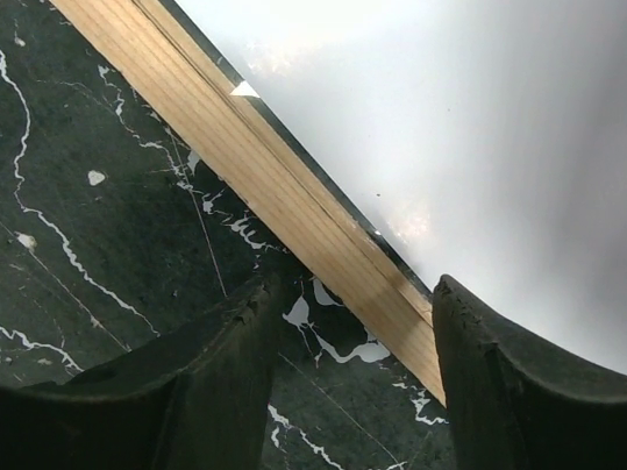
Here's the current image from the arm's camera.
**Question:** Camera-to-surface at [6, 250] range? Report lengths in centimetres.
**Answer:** It's 15.2 centimeters away.

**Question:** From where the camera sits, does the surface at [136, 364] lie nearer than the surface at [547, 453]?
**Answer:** no

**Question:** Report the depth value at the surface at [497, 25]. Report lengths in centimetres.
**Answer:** The camera is 15.3 centimeters from the surface at [497, 25].

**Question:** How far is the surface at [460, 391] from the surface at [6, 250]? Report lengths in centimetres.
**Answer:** I get 13.1 centimeters.

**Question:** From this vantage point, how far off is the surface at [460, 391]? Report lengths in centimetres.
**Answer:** That's 10.5 centimeters.

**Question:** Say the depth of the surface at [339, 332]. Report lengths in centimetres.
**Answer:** Roughly 17.2 centimeters.

